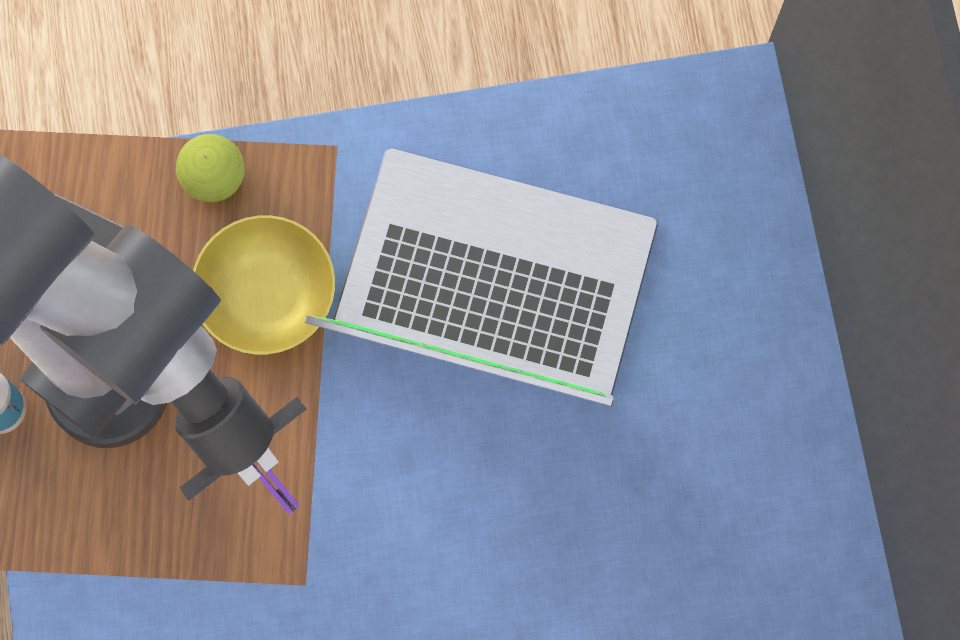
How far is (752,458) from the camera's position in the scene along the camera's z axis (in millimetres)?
2123

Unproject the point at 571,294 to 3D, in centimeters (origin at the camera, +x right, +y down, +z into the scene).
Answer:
(10.3, -2.9, 215.4)

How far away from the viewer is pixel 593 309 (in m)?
2.150

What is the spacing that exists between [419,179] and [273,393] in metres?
0.294

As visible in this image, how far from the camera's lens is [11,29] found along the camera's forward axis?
289.0cm

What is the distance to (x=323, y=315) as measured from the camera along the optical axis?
211.8cm

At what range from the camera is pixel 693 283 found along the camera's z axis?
217.1 centimetres

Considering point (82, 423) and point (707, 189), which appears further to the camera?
point (707, 189)

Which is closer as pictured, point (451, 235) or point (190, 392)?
point (190, 392)

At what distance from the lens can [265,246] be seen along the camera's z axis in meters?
2.169

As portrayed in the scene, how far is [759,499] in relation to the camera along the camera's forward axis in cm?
211.2

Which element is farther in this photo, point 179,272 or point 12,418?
point 12,418

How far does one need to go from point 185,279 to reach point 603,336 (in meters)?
0.694

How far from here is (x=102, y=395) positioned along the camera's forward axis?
1.992 meters

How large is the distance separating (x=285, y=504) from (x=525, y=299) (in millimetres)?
507

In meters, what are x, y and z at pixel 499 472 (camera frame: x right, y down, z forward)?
(0.022, 0.168, 2.119)

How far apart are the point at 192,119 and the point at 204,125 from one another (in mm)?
20
